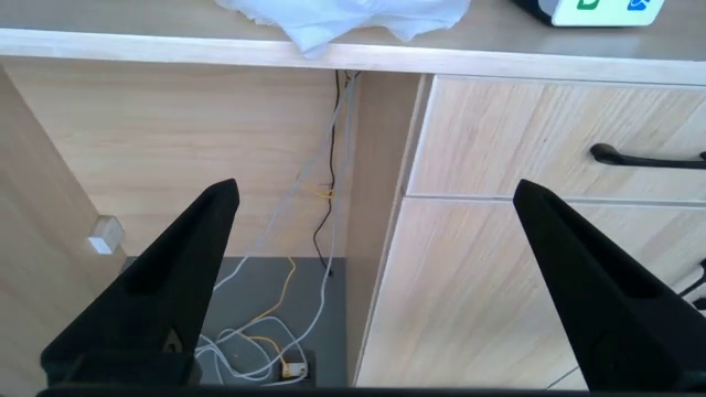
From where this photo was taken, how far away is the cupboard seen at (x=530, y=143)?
0.320 m

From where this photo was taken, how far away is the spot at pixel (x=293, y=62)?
0.256 m

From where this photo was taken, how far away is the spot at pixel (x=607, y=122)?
0.307 m

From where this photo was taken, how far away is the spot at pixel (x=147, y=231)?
1.153 m

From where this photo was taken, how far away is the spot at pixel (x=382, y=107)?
0.482 m

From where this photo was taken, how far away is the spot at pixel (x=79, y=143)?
0.903 m

